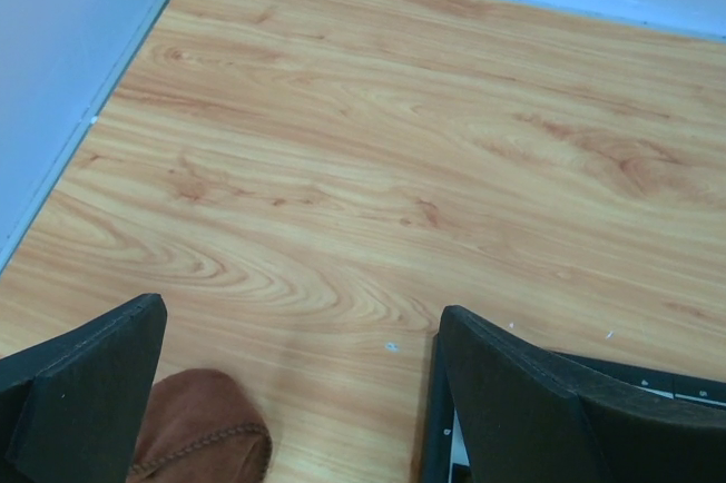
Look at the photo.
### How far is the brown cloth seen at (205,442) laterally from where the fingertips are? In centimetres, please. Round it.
left 5 centimetres

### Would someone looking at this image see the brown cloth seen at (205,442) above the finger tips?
no

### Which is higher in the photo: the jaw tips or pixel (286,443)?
the jaw tips

